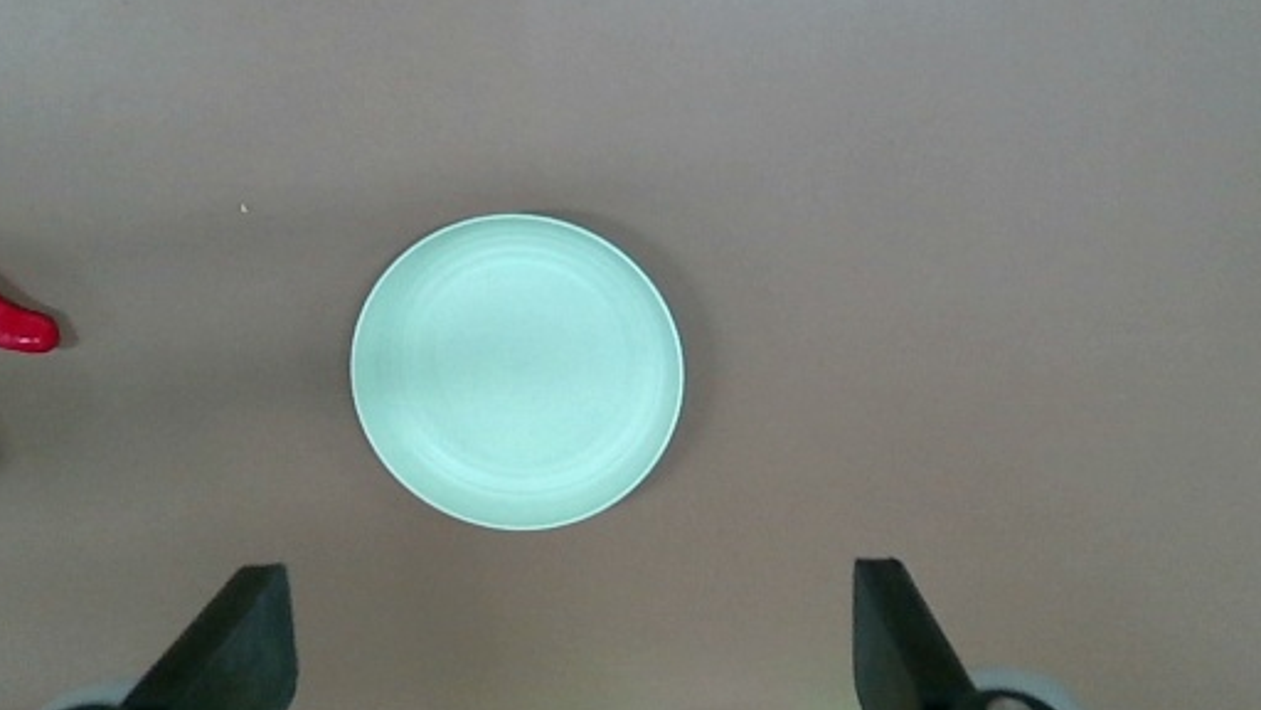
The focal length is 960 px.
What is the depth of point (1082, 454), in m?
0.67
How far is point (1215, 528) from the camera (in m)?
0.68
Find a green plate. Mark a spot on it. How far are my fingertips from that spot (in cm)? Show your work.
Where the fingertips would meet: pixel (573, 578), depth ≈ 16.4 cm
Green plate: pixel (518, 373), depth ≈ 65.8 cm
Forward = object depth - fingertip depth = 65.8 - 16.4 = 49.4 cm
Right of the fingertips ≈ -7.0 cm
Down from the fingertips ≈ 3.8 cm
Total distance = √(forward² + right² + down²) = √(49.4² + (-7.0)² + 3.8²) = 50.0 cm
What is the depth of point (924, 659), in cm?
11.7
